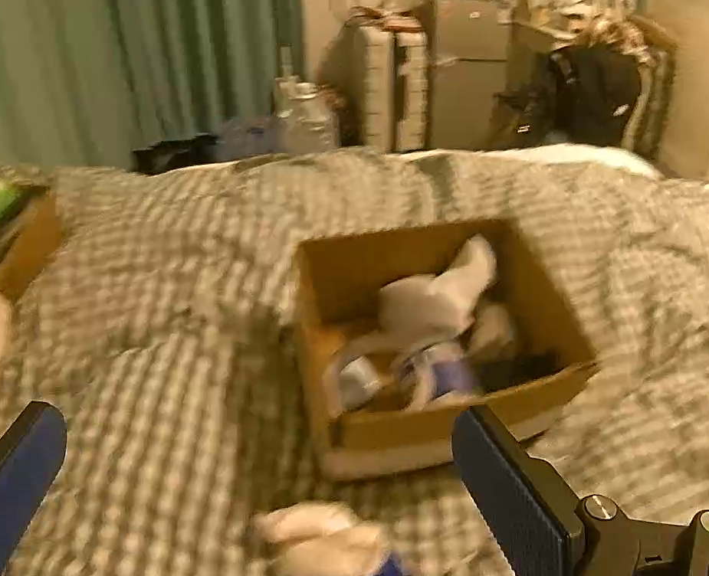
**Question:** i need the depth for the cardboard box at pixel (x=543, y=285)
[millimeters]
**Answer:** approximately 411 mm

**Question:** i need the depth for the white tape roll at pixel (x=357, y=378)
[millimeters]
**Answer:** approximately 413 mm

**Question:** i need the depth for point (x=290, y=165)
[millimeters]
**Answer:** approximately 641 mm

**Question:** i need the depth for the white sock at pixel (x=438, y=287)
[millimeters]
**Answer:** approximately 440 mm

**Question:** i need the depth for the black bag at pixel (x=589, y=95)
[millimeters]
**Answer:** approximately 1395 mm

